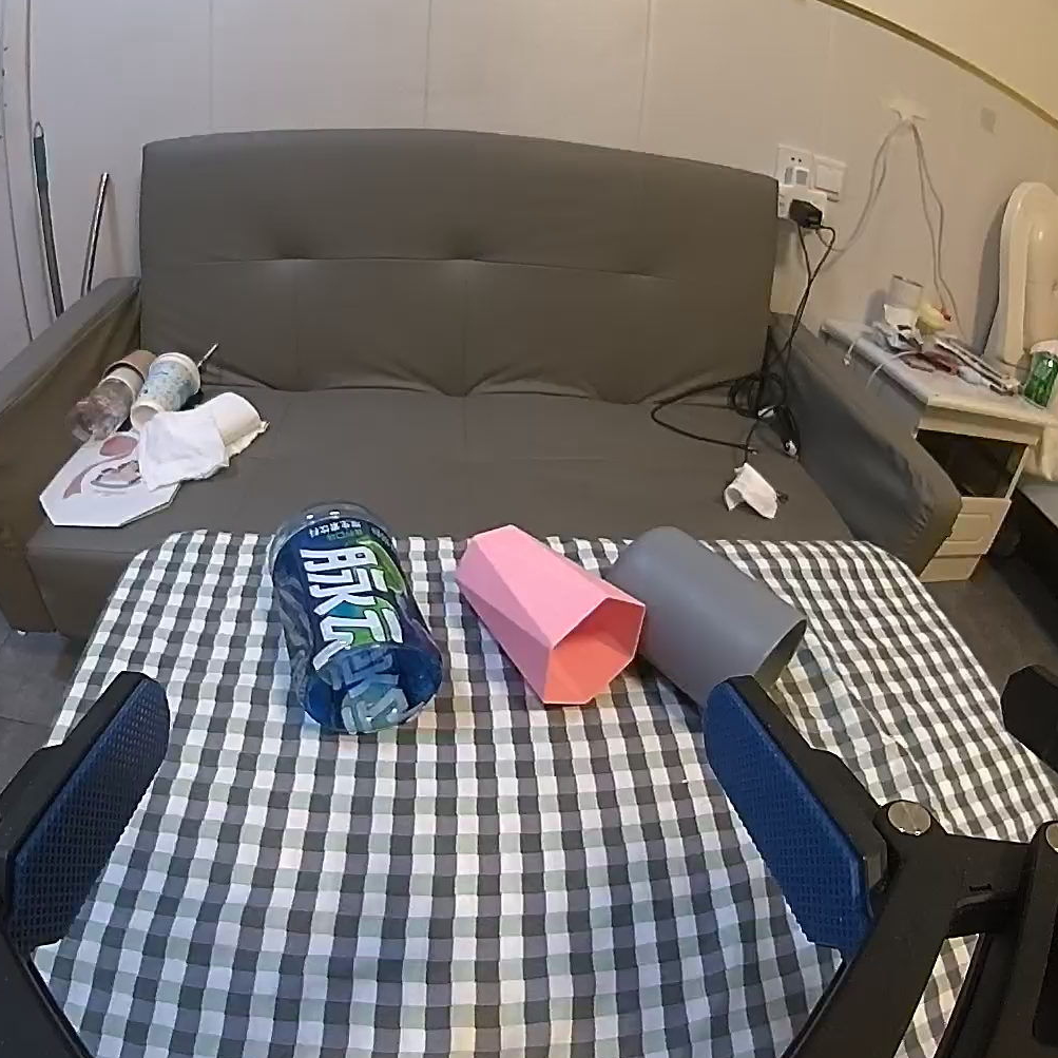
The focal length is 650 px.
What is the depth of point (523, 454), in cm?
95.1
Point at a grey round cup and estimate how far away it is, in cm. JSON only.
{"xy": [707, 609], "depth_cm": 30.1}
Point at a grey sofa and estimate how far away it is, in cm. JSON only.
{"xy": [462, 322], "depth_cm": 107.9}
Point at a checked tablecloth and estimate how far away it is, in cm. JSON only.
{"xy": [462, 882], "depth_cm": 23.8}
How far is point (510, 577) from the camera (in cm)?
32.4
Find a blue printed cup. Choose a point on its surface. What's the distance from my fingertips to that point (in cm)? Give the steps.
Where the fingertips would meet: at (435, 663), depth ≈ 13.1 cm
Blue printed cup: at (353, 632), depth ≈ 27.3 cm
Ahead = object depth - fingertip depth = 27.3 - 13.1 = 14.2 cm
Right of the fingertips ≈ -3.5 cm
Down from the fingertips ≈ 2.4 cm
Straight-line distance = sqrt(ahead^2 + right^2 + down^2) = sqrt(14.2^2 + (-3.5)^2 + 2.4^2) = 14.8 cm
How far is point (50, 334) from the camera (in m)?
0.910
